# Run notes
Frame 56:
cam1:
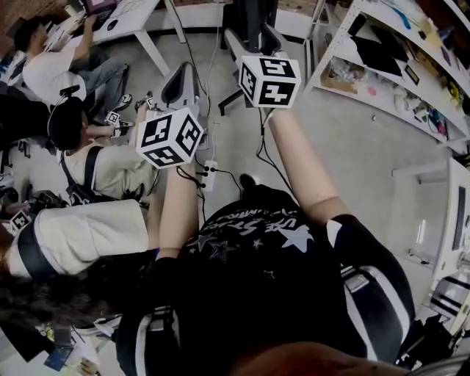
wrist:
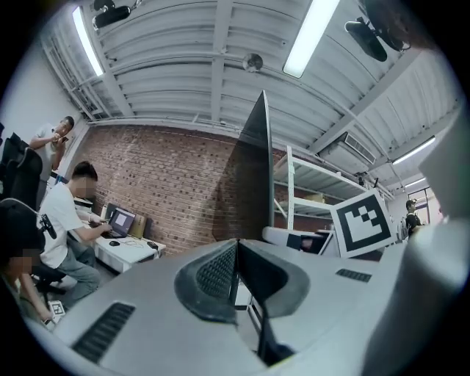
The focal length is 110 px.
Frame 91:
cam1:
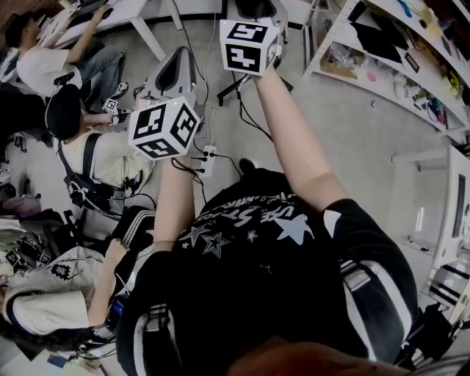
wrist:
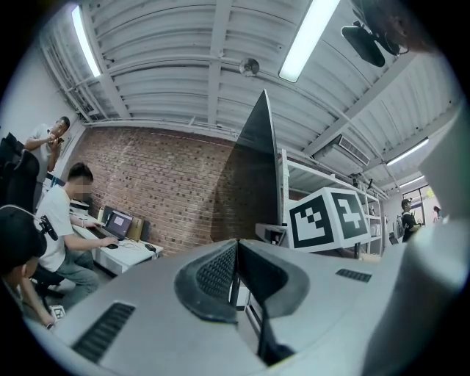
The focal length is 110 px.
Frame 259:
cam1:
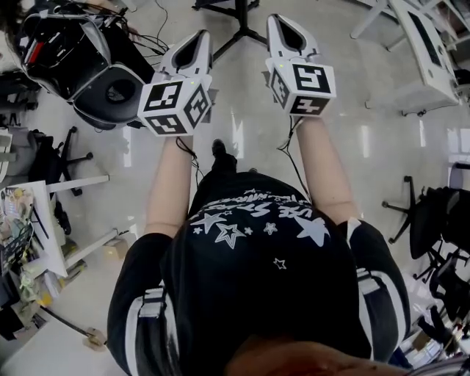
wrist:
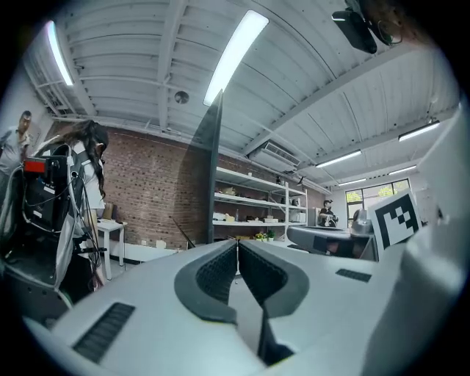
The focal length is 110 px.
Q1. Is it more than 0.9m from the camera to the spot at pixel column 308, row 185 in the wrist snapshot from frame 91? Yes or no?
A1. yes

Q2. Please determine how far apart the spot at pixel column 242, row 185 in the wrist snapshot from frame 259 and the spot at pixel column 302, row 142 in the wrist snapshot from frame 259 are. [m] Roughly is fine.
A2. 1.8m

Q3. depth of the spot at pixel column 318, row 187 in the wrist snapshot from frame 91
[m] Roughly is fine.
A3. 1.5m

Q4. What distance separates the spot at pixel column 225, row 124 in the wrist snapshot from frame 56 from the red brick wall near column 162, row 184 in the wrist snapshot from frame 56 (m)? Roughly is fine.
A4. 1.4m

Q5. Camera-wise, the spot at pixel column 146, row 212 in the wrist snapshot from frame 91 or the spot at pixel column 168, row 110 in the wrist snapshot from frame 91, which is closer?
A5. the spot at pixel column 146, row 212 in the wrist snapshot from frame 91

